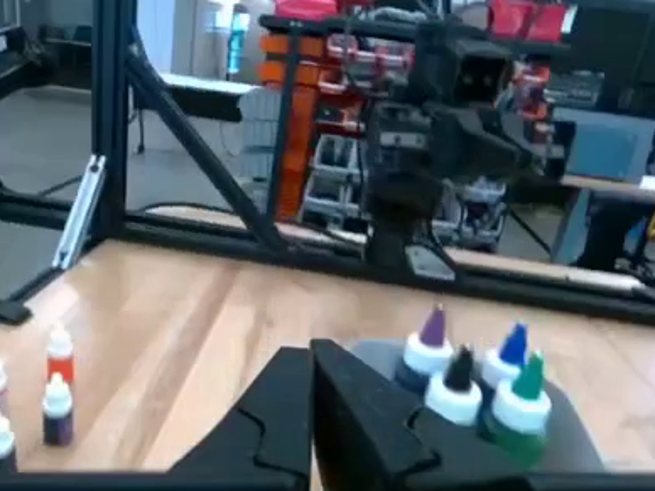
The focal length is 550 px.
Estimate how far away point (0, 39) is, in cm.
79.1
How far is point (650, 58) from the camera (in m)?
3.935
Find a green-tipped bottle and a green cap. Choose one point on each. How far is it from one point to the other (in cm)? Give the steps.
Green-tipped bottle: pixel (517, 415), depth ≈ 28.6 cm
Green cap: pixel (529, 382), depth ≈ 29.0 cm
Offset in the image plane ≈ 1.9 cm
Depth offset = 29.0 − 28.6 = 0.4 cm
Distance = √(offset in the image plane² + depth offset²) = √(1.9² + 0.4²) = 1.9 cm
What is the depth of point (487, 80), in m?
0.474
